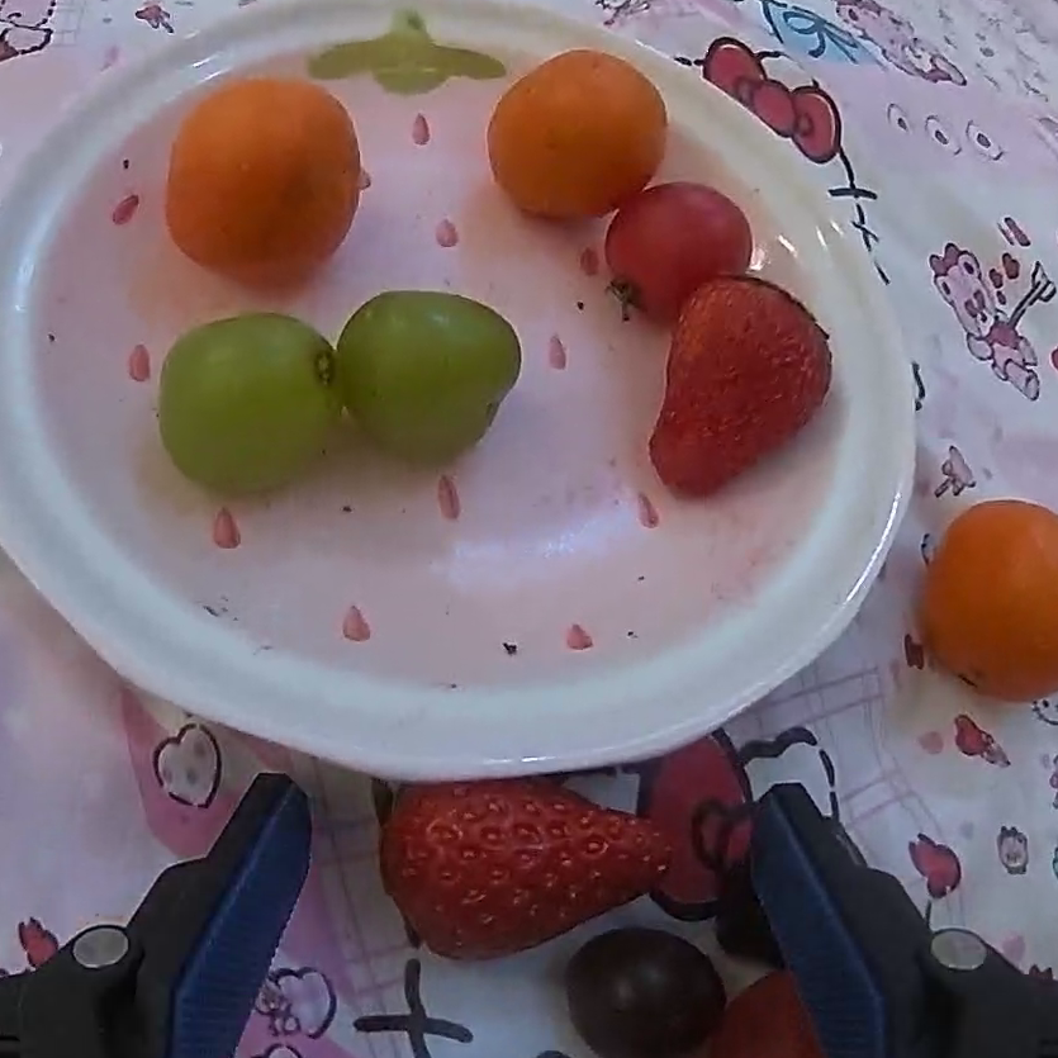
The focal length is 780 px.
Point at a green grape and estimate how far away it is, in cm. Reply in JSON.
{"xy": [427, 364], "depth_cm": 12.8}
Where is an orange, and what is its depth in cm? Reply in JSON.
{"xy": [1011, 610], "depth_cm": 13.4}
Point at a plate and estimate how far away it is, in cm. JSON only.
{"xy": [518, 610], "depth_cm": 13.8}
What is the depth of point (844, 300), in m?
0.165
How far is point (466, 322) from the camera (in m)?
0.130
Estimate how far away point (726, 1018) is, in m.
0.108
